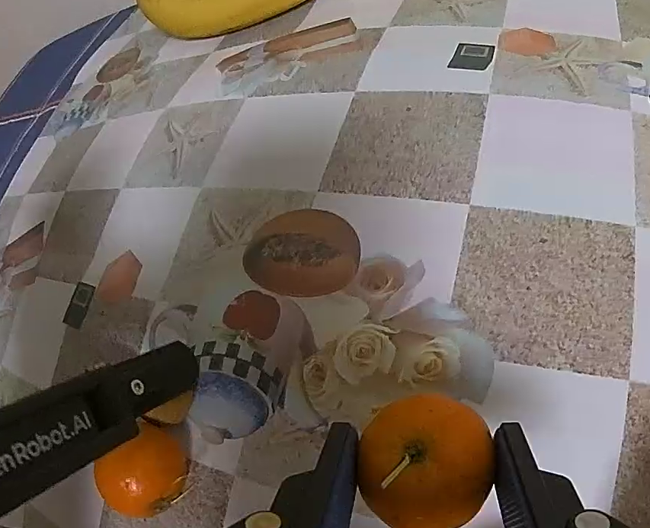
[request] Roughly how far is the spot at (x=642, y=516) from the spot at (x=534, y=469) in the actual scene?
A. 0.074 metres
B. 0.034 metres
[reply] A.
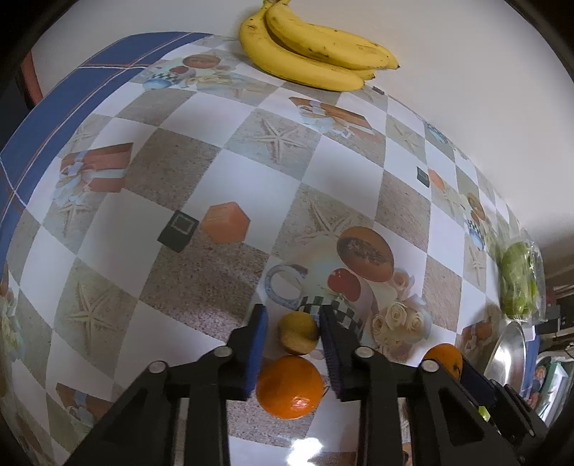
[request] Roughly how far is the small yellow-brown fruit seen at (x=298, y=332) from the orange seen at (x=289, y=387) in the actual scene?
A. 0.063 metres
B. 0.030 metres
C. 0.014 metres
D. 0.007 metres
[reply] B.
